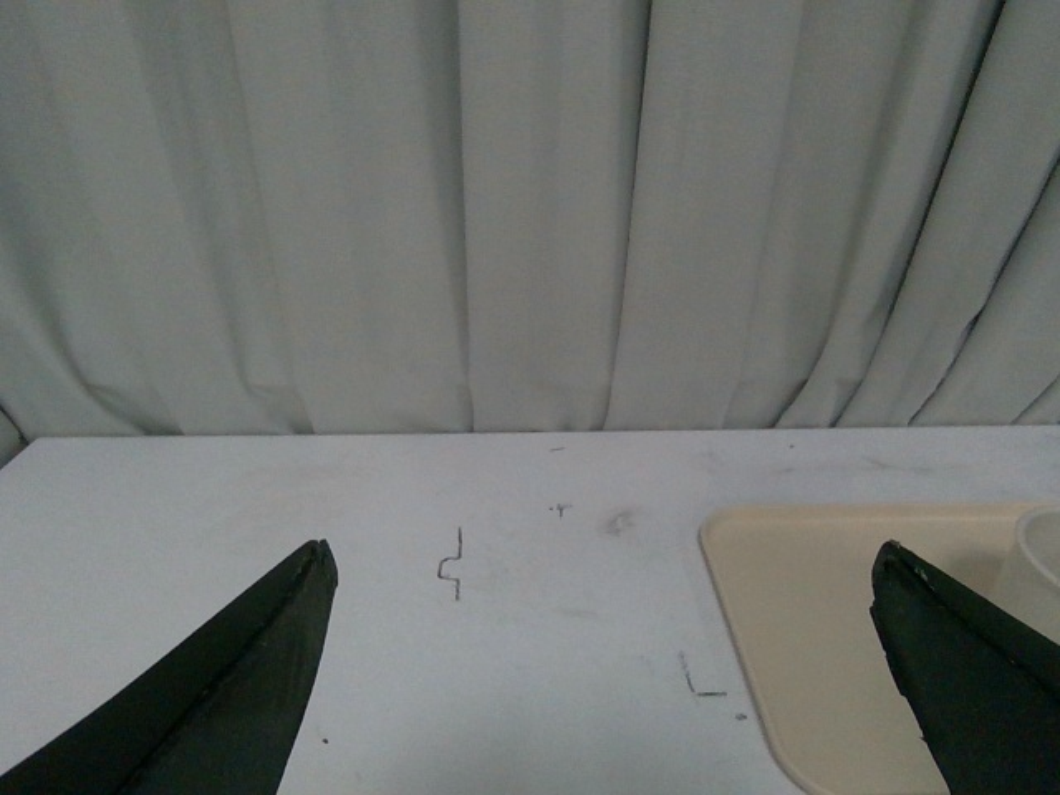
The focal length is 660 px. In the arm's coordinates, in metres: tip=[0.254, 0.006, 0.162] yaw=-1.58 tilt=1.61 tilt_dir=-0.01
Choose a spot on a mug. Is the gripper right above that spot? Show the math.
Mug: at (1042, 572)
Going straight down, the gripper lands: below the image
Error right in the image ≈ 0.249 m
Error up in the image ≈ 0.169 m
Image right, in the arm's axes = (cos(yaw), sin(yaw)) = (cos(-1.58), sin(-1.58)) = (-0.009, -1.000)
Image up, in the arm's axes = (-sin(yaw), cos(yaw)) = (1.000, -0.009)
Move = error right * image right + error up * image up = 0.249 * (-0.009, -1.000) + 0.169 * (1.000, -0.009) = (0.167, -0.251) m
New position = tip + move = (0.254, 0.006) + (0.167, -0.251) = (0.421, -0.245) m
Distance to move = sqrt(0.167^2 + (-0.251)^2) = 0.301 m
Lined up (within 0.02 m)? 0.301 >= 0.02, so no
